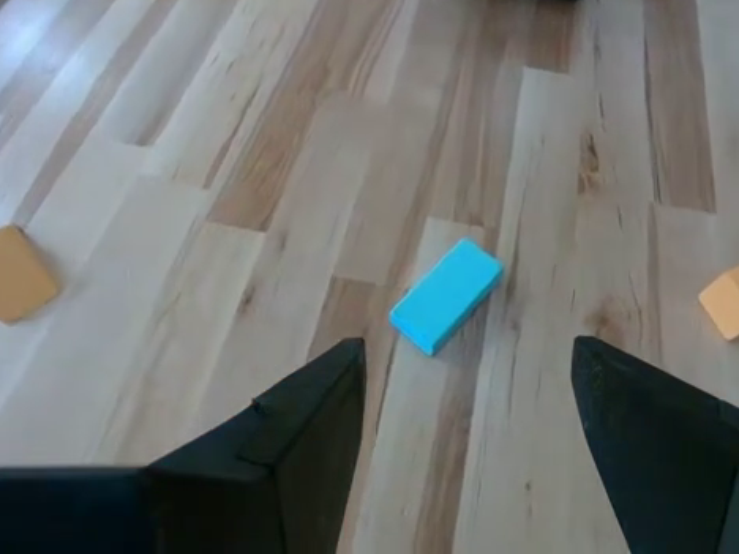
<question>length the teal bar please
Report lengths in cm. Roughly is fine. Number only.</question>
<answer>6</answer>
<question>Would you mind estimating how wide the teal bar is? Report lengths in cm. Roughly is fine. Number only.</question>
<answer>3</answer>
